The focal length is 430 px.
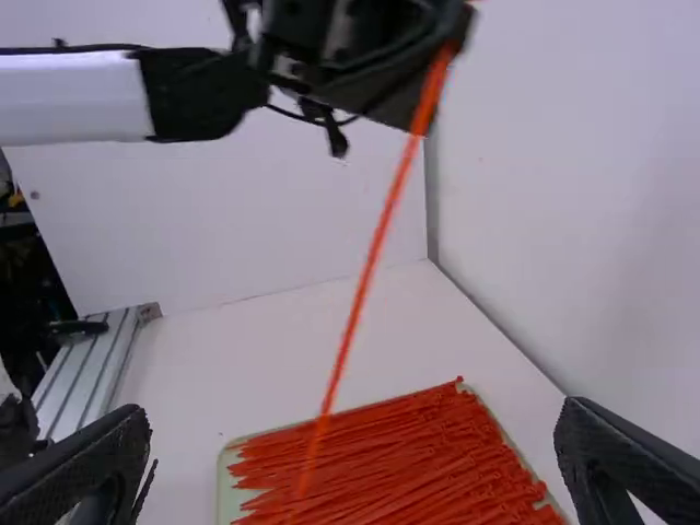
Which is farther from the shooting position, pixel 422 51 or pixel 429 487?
pixel 429 487

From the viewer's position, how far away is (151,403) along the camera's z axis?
684 mm

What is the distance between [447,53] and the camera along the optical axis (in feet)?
0.527

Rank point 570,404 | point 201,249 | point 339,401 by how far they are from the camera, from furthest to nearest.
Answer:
1. point 201,249
2. point 339,401
3. point 570,404

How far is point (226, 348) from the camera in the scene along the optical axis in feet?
2.613

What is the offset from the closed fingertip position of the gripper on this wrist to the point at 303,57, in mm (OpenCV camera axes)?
(-24, -138, 115)

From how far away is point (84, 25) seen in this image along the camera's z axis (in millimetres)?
680

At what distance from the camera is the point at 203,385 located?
710mm

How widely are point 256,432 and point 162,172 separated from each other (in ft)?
1.658

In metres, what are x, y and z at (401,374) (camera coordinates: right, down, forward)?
(0.081, 0.172, 0.688)

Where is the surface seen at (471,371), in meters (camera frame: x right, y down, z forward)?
(0.191, 0.165, 0.679)

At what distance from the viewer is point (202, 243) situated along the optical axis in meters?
0.874

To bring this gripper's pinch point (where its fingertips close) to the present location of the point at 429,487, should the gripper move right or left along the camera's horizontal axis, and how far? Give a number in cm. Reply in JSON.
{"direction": "right", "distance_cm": 9.0}

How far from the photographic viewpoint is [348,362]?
72.8 cm

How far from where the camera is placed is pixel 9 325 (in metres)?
1.678

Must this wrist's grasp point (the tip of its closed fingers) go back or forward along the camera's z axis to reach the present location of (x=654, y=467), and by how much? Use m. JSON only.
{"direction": "back", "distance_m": 0.029}

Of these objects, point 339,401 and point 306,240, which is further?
point 306,240

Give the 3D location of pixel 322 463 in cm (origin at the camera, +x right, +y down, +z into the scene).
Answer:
(-3.8, 25.1, 54.9)

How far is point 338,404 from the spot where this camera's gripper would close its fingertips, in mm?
576

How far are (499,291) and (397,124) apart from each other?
63.6 centimetres

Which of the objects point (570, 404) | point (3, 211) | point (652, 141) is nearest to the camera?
point (570, 404)

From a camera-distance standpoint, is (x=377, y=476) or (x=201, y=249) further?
(x=201, y=249)

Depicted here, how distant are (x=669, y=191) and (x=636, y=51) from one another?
5.97 inches

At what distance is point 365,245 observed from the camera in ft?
3.199

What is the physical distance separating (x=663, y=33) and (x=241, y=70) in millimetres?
415

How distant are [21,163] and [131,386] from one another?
0.432 meters

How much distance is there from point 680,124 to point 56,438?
2.744ft
